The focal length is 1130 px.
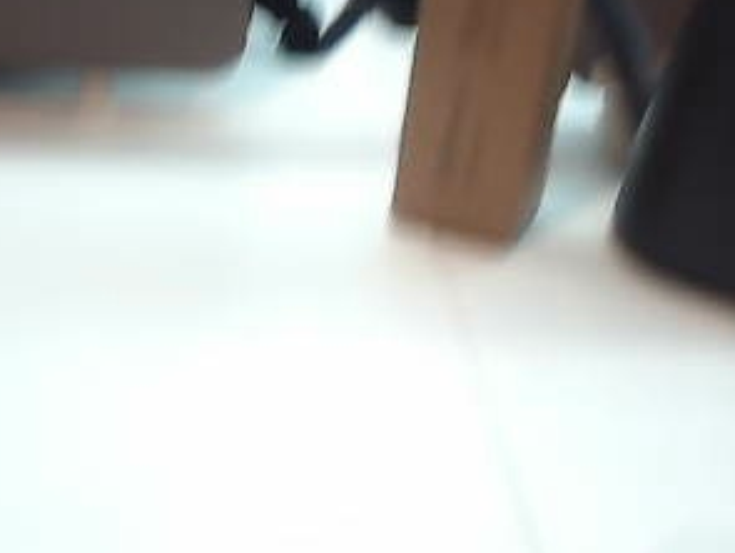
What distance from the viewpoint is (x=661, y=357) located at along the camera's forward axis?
0.50 m

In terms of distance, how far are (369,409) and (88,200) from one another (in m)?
0.24

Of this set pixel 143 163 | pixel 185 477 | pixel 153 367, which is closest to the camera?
pixel 185 477

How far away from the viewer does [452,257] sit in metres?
0.57

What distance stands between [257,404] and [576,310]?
0.17 metres

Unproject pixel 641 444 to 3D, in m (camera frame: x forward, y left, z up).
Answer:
(0.432, -0.103, -0.064)

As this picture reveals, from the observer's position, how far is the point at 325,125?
0.74 meters

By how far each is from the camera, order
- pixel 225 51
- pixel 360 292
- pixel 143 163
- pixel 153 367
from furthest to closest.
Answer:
pixel 225 51 > pixel 143 163 > pixel 360 292 > pixel 153 367

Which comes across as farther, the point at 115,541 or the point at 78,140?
the point at 78,140

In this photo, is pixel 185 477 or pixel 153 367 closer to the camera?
pixel 185 477

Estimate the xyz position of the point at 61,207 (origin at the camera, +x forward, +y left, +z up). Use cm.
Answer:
(59.2, 16.1, 3.6)

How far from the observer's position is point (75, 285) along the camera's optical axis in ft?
1.68

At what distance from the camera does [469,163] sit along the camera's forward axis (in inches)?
22.62

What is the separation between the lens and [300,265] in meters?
0.55

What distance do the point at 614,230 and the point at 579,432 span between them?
0.20m

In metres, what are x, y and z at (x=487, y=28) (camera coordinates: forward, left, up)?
(0.550, -0.055, 0.115)

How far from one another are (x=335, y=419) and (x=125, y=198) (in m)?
0.23

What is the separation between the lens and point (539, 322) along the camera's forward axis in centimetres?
51.7

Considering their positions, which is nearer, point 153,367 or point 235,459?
point 235,459

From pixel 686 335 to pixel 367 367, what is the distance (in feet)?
0.49

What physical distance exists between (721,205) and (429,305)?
0.14 meters

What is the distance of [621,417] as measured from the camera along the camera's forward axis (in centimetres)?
44.8

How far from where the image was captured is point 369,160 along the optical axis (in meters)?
0.69
